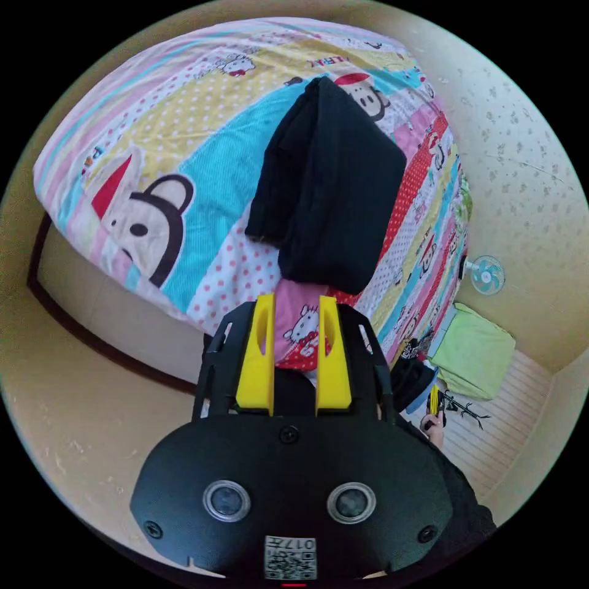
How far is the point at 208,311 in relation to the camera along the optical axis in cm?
19.3

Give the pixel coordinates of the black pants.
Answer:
(325,190)

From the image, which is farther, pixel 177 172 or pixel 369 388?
pixel 177 172

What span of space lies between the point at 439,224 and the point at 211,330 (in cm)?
82.7

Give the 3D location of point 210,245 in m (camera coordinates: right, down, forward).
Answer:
(-0.094, -0.060, 0.168)

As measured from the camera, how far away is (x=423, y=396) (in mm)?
693

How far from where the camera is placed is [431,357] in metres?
1.45

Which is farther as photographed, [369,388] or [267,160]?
[267,160]

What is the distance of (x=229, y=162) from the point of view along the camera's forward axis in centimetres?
14.2

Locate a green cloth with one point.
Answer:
[481, 353]

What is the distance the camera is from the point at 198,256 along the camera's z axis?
0.539 ft

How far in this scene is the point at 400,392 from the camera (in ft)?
1.95

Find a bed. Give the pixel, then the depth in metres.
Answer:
(202, 183), 0.138 metres

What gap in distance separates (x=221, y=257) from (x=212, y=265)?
0.01 m

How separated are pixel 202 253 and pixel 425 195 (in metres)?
0.61

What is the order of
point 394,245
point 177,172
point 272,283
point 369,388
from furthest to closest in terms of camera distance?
point 394,245
point 272,283
point 177,172
point 369,388

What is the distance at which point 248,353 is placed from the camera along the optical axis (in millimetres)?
79

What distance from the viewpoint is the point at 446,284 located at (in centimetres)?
80.7

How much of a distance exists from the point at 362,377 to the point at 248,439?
53mm

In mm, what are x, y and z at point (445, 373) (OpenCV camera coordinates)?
(1611, 784, 1353)
